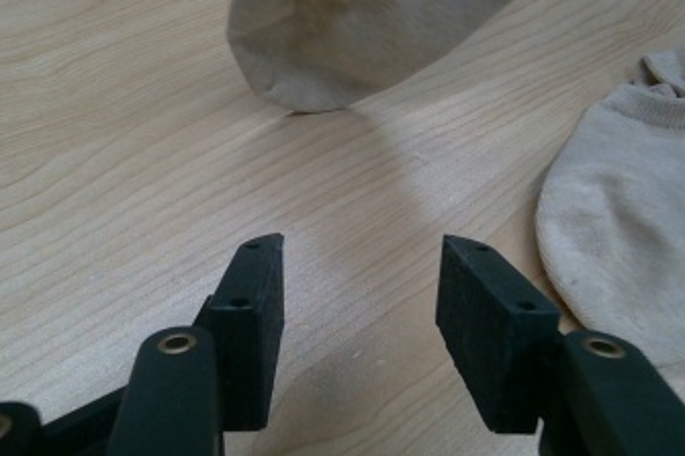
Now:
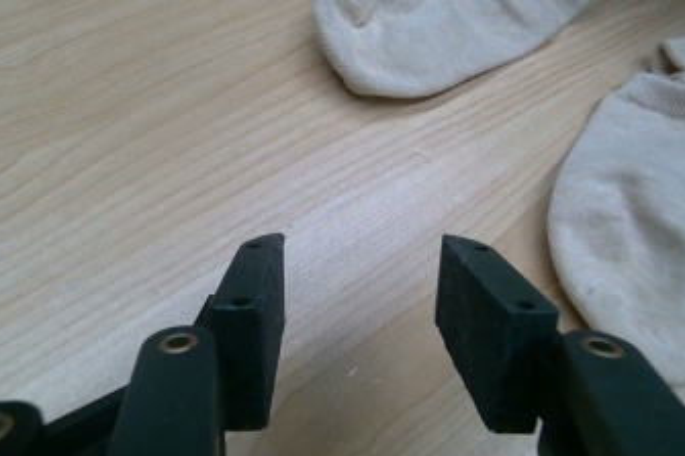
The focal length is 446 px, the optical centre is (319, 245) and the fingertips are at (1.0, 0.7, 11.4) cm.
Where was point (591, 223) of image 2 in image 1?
[576, 221]
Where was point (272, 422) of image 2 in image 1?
[281, 402]
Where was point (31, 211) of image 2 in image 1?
[61, 208]
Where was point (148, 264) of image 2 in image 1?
[169, 256]
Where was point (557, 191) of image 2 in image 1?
[545, 191]
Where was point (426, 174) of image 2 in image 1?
[424, 176]
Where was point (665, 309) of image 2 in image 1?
[643, 299]
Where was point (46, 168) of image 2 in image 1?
[74, 169]
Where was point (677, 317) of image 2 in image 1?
[654, 306]
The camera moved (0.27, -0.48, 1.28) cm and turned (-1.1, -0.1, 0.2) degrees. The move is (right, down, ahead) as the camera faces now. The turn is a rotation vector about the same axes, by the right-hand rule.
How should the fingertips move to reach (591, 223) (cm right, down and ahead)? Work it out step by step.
Same point in image 1: (576, 221)
Lens distortion: small
Without the rotation = (576, 221) rotated by (1.1, 0.1, -0.2) degrees = (577, 211)
Shift in x = 577 − 591 = -14 px
Pixels from centre = 577 − 319 = 258 px
Depth = (focal length × move right − pixels from centre × move ahead) / shift = (446 × 0.27 − 258 × 1.28) / (-14) = (120.42 − 330.24) / (-14) = -209.82 / (-14) = 15.0 cm
Right of the camera ≈ 9.3 cm
Down from the camera ≈ -0.7 cm
Offset = (right, down, depth) − fingertips = (9.3, -0.7, 15.0) − (1.0, 0.7, 11.4) = (8.3, -1.4, 3.6) cm
Between the fingers? no
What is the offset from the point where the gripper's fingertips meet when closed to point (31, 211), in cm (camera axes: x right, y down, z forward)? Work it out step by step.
Same point in image 1: (61, 208)
Lens distortion: small
Without the rotation = (61, 208) rotated by (1.1, 0.1, -0.2) degrees = (61, 200)
Shift in x = 61 − 31 = 30 px
Pixels from centre = 61 − 319 = -258 px
Depth = (focal length × move right − pixels from centre × move ahead) / shift = (446 × 0.27 − (-258) × 1.28) / 30 = (120.42 − (-330.24)) / 30 = 450.66 / 30 = 15.0 cm
Right of the camera = (x − centre x) × depth / focal length = (31 − 319) × 15.0 / 446 = -9.7 cm
Down from the camera = (y − centre y) × depth / focal length = (211 − 245) × 15.0 / 446 = -1.1 cm
Offset = (right, down, depth) − fingertips = (-9.7, -1.1, 15.0) − (1.0, 0.7, 11.4) = (-10.7, -1.8, 3.6) cm
Between the fingers? no
